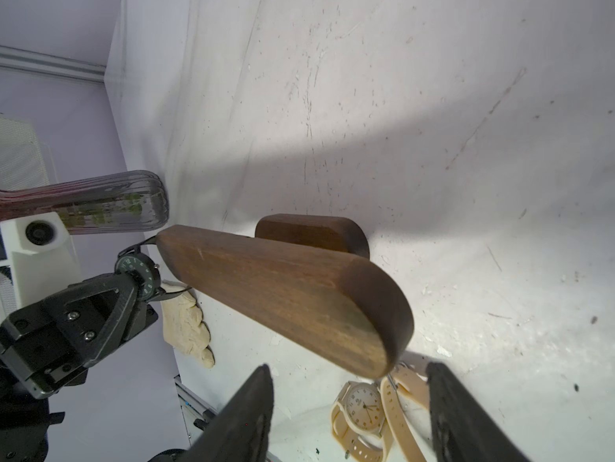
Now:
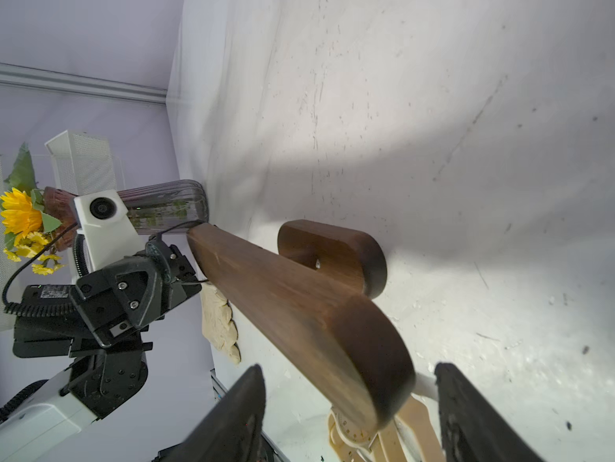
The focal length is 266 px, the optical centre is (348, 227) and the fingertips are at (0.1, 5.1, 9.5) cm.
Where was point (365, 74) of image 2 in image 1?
[370, 59]
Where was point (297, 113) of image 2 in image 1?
[286, 98]
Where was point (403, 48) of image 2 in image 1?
[414, 35]
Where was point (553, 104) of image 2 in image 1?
[570, 97]
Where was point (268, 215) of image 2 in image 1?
[248, 209]
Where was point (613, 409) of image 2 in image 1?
out of view
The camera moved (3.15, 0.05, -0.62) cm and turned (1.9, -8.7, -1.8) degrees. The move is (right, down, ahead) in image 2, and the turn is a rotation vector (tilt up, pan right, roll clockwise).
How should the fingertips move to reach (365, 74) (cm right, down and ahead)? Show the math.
Same point in image 1: (370, 59)
Lens distortion: small
Without the rotation = (370, 59) rotated by (-1.9, 8.7, 1.8) degrees = (416, 68)
Disparity in x = 416 − 365 = 51 px
Pixels from centre = 416 − 348 = 68 px
Depth = (focal length × move right − pixels from centre × move ahead) ÷ disparity = (266 × 3.15 − 68 × (-0.62)) ÷ 51 = (837.9 − (-42.16)) ÷ 51 = 880.06 ÷ 51 = 17.3 cm
Right of the camera ≈ 1.1 cm
Down from the camera ≈ -9.3 cm
Offset = (right, down, depth) − fingertips = (1.1, -9.3, 17.3) − (0.1, 5.1, 9.5) = (1.0, -14.4, 7.8) cm
Between the fingers? no
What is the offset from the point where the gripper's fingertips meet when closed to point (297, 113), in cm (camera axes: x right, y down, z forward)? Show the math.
Same point in image 1: (286, 98)
Lens distortion: small
Without the rotation = (286, 98) rotated by (-1.9, 8.7, 1.8) degrees = (332, 110)
Disparity in x = 332 − 297 = 35 px
Pixels from centre = 332 − 348 = -16 px
Depth = (focal length × move right − pixels from centre × move ahead) ÷ disparity = (266 × 3.15 − (-16) × (-0.62)) ÷ 35 = (837.9 − 9.92) ÷ 35 = 827.98 ÷ 35 = 23.7 cm
Right of the camera ≈ -4.5 cm
Down from the camera ≈ -9.5 cm
Offset = (right, down, depth) − fingertips = (-4.5, -9.5, 23.7) − (0.1, 5.1, 9.5) = (-4.6, -14.6, 14.2) cm
Between the fingers? no
